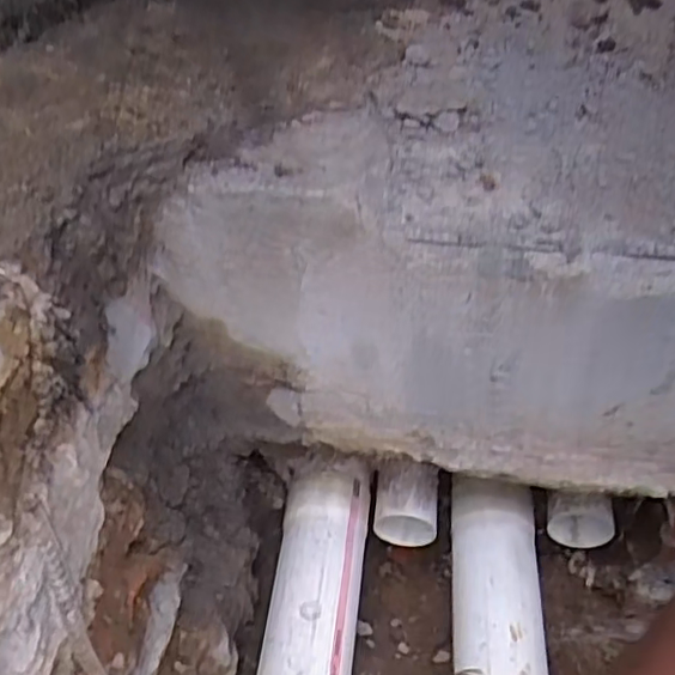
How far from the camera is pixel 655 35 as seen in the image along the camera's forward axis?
2.825 feet

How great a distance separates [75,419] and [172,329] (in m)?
0.22

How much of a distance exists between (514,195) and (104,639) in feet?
1.91

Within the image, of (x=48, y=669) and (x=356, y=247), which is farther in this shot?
(x=356, y=247)

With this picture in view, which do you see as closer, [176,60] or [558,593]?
[176,60]

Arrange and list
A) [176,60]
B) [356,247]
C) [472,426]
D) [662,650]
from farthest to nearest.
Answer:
1. [472,426]
2. [176,60]
3. [356,247]
4. [662,650]

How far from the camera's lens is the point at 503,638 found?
0.85 meters

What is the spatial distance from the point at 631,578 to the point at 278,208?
0.80 metres

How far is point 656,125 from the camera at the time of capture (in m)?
0.75

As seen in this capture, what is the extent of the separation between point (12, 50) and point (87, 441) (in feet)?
1.50

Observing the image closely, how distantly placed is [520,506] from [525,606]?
14.9 centimetres

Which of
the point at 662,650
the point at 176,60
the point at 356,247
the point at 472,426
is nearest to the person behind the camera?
the point at 662,650

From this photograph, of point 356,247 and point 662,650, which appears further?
point 356,247

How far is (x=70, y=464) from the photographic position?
0.57 m

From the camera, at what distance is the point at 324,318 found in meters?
0.77

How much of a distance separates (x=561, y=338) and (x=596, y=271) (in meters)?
0.09

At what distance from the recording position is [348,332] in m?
0.78

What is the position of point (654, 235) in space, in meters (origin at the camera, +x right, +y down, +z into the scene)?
(0.300, -0.097, 0.672)

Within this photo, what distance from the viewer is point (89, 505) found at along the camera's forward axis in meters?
0.62

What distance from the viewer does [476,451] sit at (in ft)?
2.89

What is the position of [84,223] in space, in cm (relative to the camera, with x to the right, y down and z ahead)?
(-22.2, -10.0, 62.2)

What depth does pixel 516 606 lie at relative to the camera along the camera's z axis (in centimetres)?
88.4

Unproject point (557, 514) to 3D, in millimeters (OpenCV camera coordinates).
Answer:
(319, 256, 1027)
